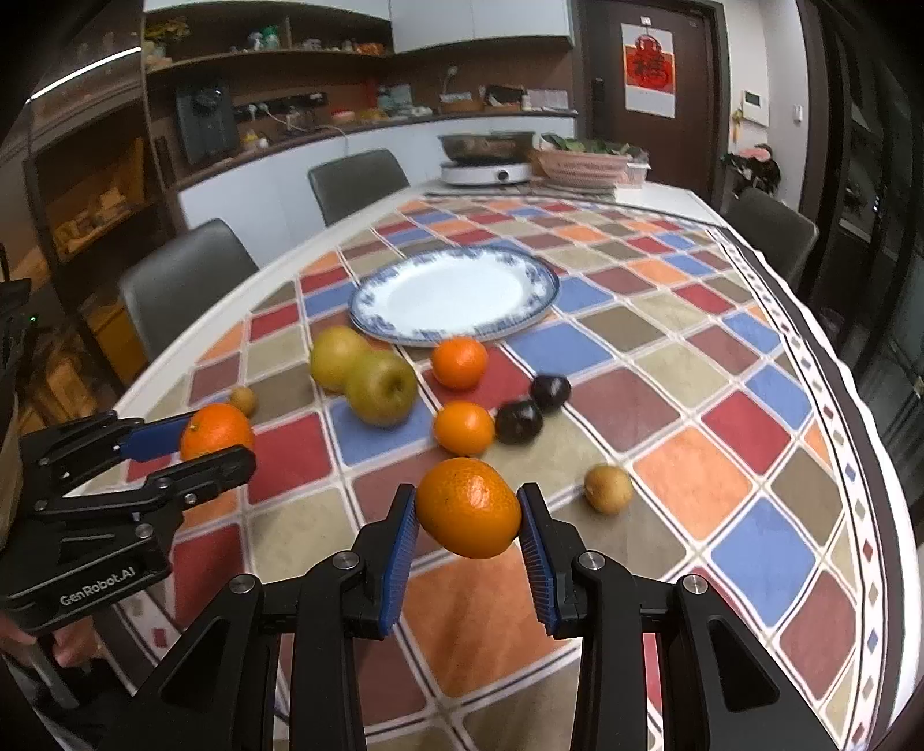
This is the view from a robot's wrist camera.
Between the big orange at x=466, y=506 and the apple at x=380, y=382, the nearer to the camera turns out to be the big orange.
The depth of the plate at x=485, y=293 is fourteen inches.
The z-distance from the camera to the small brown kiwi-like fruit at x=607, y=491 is seven inches.
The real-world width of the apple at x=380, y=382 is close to two inches.
